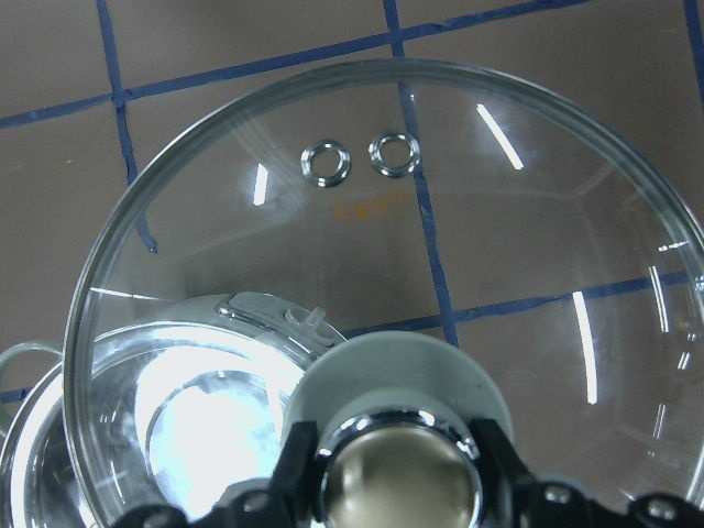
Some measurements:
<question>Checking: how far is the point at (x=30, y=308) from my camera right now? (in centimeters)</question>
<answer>I'd say 44.5 centimeters.</answer>
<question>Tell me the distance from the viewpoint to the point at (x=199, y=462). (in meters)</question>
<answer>Approximately 0.359 meters.</answer>
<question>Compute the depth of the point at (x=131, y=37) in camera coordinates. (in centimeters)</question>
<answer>I'd say 43.3 centimeters.</answer>
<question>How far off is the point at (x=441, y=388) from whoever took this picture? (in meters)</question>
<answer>Roughly 0.151 meters from the viewpoint.</answer>
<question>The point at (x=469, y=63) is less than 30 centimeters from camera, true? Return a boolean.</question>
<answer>False</answer>
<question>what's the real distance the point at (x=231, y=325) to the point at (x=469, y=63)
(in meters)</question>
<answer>Just about 0.281 meters.</answer>
